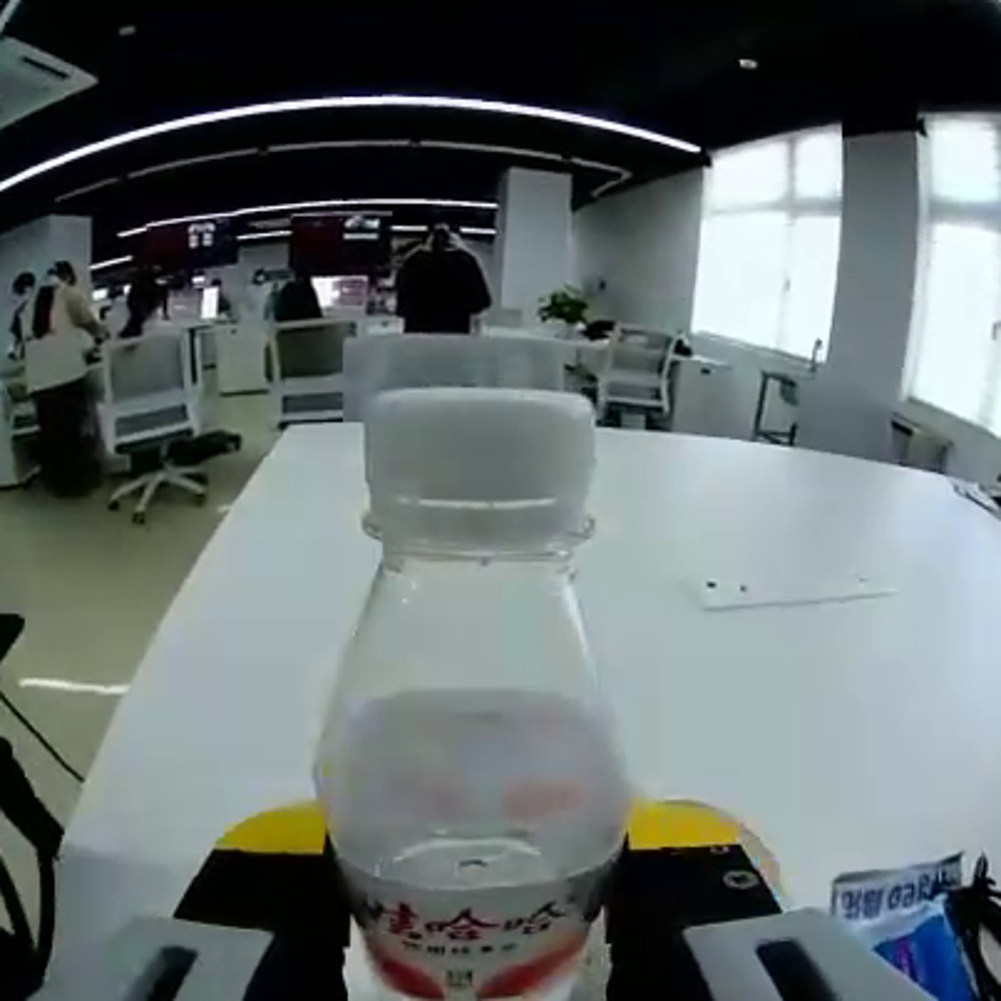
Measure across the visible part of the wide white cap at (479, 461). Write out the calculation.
Actual size ≈ 1.9 cm
Edge pixels: (479, 388), (479, 550)
Size in pixels = 550 - 388 = 162 px
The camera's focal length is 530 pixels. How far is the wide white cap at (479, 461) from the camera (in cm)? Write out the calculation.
Distance from the camera = focal length · actual size / size in pixels = 530 · 1.9 / 162 = 6.2 cm
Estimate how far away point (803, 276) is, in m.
2.615
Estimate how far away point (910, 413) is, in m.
1.987
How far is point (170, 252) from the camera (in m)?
2.393
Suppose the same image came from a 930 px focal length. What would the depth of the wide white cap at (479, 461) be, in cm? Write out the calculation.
Distance from the camera = focal length · actual size / size in pixels = 930 · 1.9 / 162 = 10.9 cm
